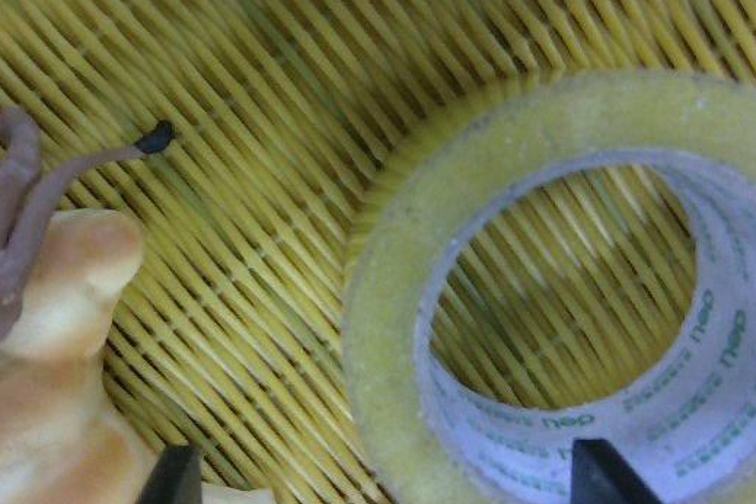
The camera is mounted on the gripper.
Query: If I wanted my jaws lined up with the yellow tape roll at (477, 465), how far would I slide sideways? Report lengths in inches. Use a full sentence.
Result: The off-center distance of the yellow tape roll at (477, 465) from the gripper centerline is 0.7in right.
